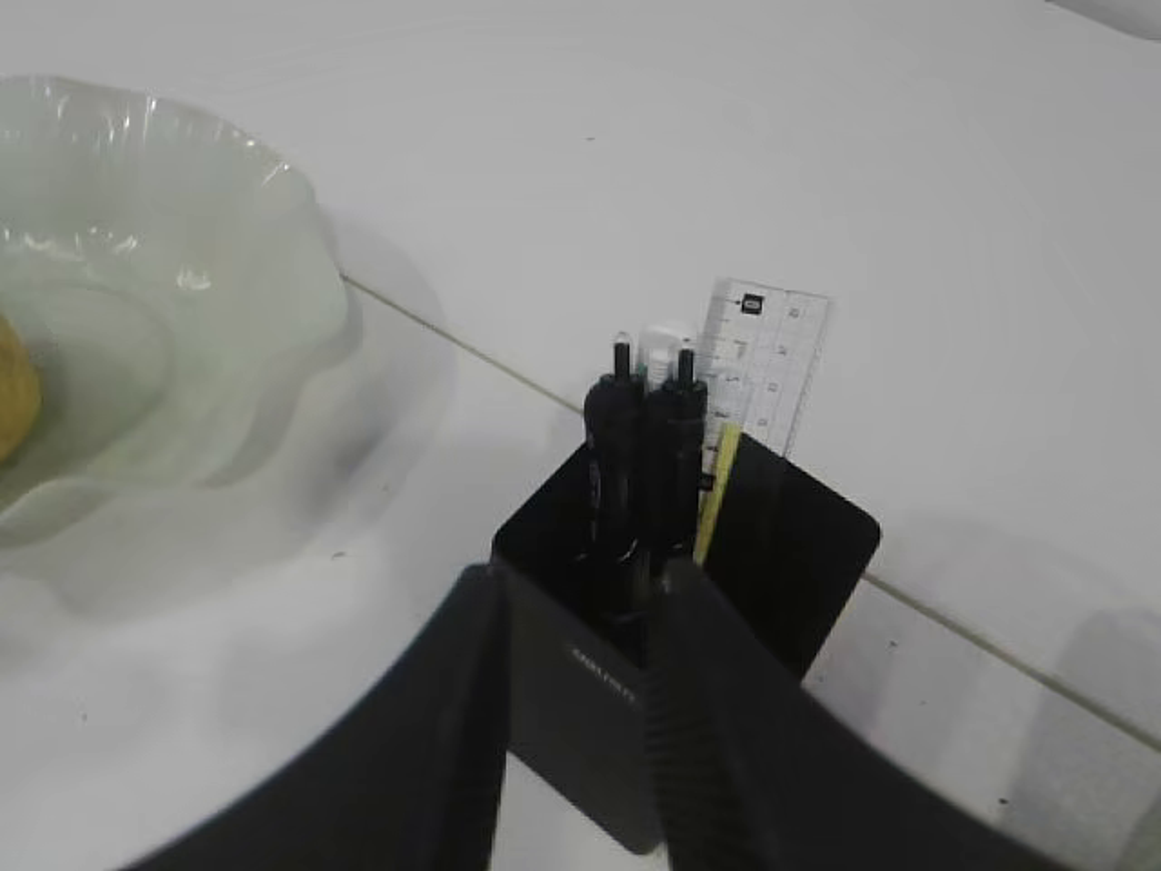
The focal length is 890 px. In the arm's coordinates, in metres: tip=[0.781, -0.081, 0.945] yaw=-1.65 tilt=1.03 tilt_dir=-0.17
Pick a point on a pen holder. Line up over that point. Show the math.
Pen holder: at (577, 699)
Spot straight below the gripper: (473, 821)
Offset right in the image ≈ 0.020 m
Offset up in the image ≈ 0.018 m
Image right, in the arm's axes = (cos(yaw), sin(yaw)) = (cos(-1.65), sin(-1.65)) = (-0.079, -0.997)
Image up, in the arm's axes = (-sin(yaw), cos(yaw)) = (0.997, -0.079)
Move = offset right · image right + offset up · image up = 0.020 · (-0.079, -0.997) + 0.018 · (0.997, -0.079) = (0.016, -0.021) m
Target = tip + move = (0.781, -0.081) + (0.016, -0.021) = (0.797, -0.102) m
Distance to move = √(0.016² + (-0.021)²) = 0.026 m
Lined up before moving (within 0.02 m)? 0.026 ≥ 0.02, so no
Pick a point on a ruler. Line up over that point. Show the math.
Ruler: at (762, 363)
Spot straight below the gripper: (473, 821)
Offset right in the image ≈ 0.060 m
Offset up in the image ≈ 0.088 m
Image right, in the arm's axes = (cos(yaw), sin(yaw)) = (cos(-1.65), sin(-1.65)) = (-0.079, -0.997)
Image up, in the arm's axes = (-sin(yaw), cos(yaw)) = (0.997, -0.079)
Move = offset right · image right + offset up · image up = 0.060 · (-0.079, -0.997) + 0.088 · (0.997, -0.079) = (0.083, -0.067) m
Target = tip + move = (0.781, -0.081) + (0.083, -0.067) = (0.864, -0.148) m
Distance to move = √(0.083² + (-0.067)²) = 0.107 m
Lined up before moving (within 0.02 m)? 0.107 ≥ 0.02, so no
